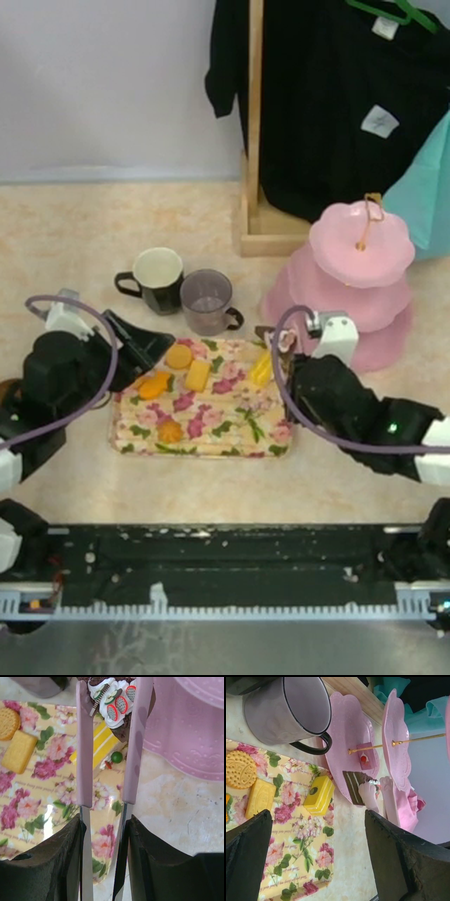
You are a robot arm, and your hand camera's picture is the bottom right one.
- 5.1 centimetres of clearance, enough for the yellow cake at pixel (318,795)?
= Yes.
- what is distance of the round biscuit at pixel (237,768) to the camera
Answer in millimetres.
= 245
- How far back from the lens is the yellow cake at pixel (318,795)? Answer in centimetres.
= 33.9
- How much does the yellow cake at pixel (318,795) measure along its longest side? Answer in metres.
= 0.073
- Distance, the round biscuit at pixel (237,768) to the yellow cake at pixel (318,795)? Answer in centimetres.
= 14.1
